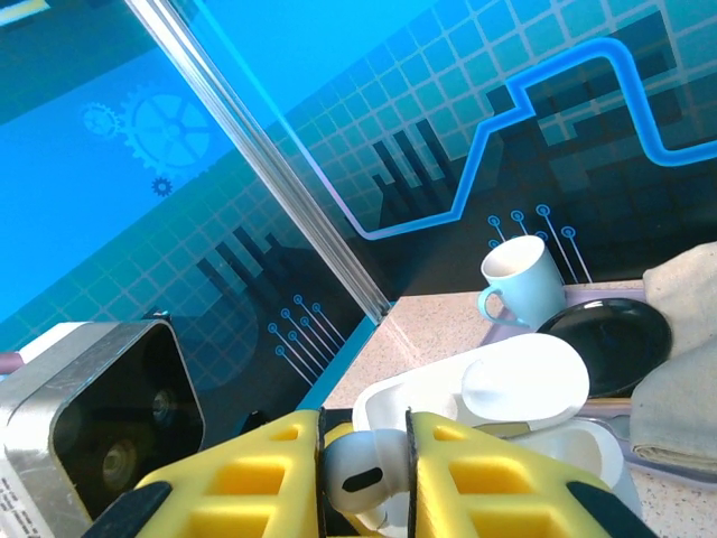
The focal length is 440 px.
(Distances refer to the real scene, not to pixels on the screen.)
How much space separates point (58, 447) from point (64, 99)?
703mm

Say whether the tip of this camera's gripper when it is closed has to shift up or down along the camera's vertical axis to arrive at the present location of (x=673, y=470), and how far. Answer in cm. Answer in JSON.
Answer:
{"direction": "down", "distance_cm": 12.6}

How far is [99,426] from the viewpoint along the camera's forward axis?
3.54 inches

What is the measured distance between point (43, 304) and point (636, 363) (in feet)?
2.34

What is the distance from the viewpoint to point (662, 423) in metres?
0.35

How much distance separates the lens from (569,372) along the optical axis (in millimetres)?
100

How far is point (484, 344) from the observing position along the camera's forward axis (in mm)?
606

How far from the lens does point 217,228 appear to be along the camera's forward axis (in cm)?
73.7

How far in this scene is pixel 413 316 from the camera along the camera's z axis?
2.583 ft

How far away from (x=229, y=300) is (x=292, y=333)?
0.445ft

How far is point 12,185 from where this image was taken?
568mm

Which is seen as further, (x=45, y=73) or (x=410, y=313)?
(x=410, y=313)

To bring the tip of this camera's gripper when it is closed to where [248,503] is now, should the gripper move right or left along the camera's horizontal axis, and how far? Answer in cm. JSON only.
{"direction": "left", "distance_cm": 1.6}

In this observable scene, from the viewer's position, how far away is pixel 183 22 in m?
0.69

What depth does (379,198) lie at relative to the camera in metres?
0.73

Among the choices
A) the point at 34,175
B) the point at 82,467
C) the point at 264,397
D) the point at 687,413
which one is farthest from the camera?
the point at 264,397

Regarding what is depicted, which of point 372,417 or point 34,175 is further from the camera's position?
point 34,175

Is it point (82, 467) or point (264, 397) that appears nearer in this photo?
point (82, 467)

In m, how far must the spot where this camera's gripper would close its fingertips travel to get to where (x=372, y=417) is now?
0.03

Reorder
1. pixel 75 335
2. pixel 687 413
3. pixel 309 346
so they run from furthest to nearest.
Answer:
pixel 309 346, pixel 687 413, pixel 75 335

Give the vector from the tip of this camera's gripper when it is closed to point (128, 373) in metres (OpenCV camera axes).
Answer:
(-0.054, -0.012, 0.007)

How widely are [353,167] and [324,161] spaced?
0.199ft

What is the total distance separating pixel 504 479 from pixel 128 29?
82.4cm

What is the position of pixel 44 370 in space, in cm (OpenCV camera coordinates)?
(-6.8, 2.1, 9.3)

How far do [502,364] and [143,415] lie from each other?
0.286 ft

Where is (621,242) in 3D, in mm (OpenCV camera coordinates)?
(320, -38, 534)

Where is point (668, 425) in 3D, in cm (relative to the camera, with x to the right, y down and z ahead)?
(25.0, 12.3, 35.1)
